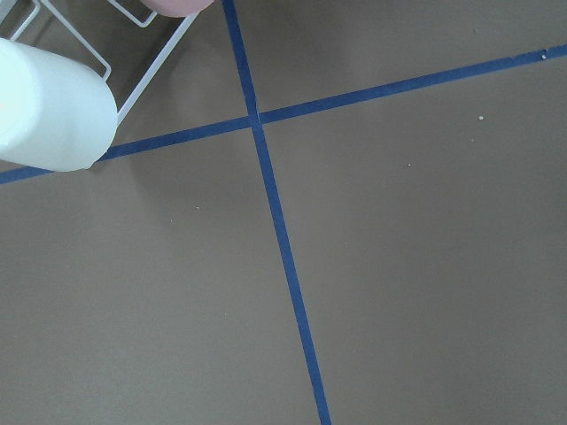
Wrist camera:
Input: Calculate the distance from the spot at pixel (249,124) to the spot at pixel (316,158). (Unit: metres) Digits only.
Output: 0.066
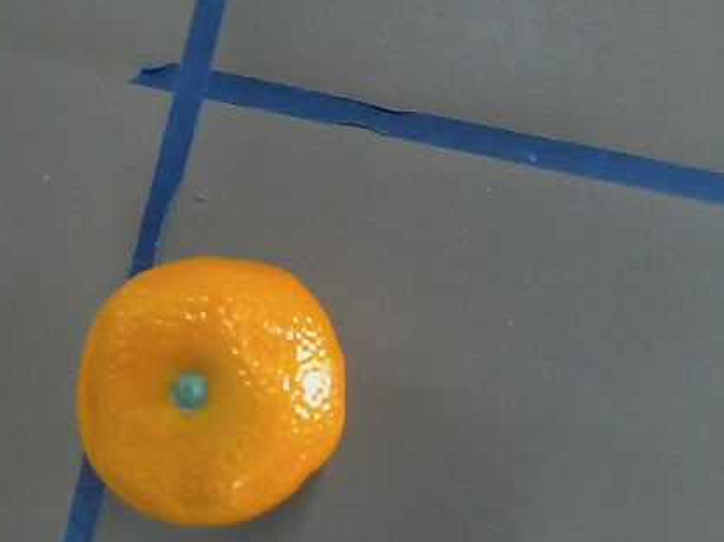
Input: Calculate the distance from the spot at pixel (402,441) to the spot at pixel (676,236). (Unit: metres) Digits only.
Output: 0.108
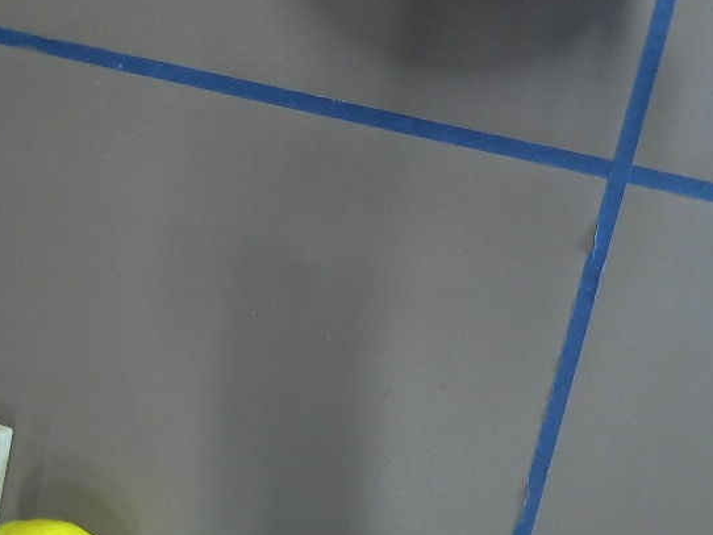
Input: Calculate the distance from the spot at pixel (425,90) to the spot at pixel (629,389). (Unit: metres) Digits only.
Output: 0.201
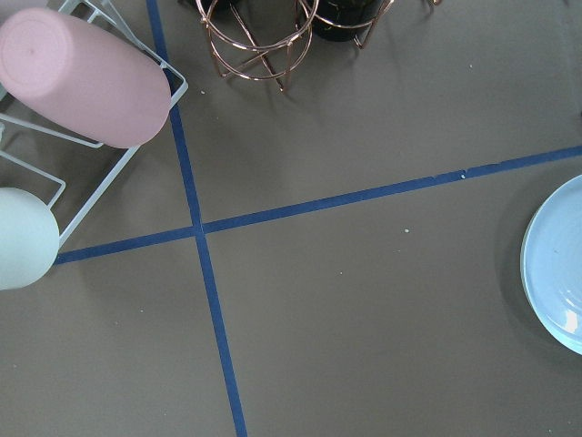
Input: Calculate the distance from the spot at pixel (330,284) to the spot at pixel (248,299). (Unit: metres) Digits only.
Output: 0.080
